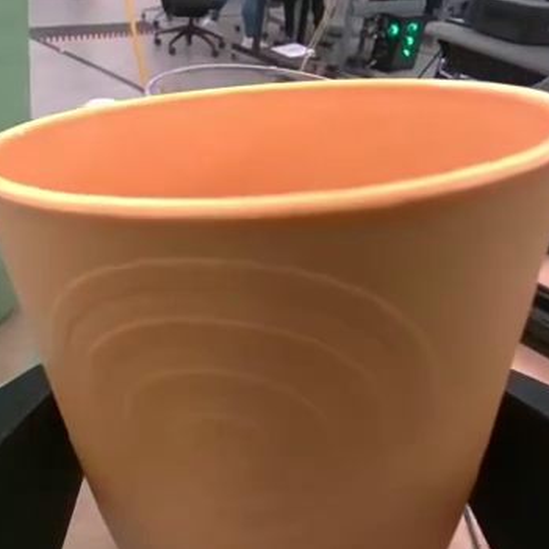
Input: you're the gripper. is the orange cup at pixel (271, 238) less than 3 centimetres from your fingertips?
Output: No
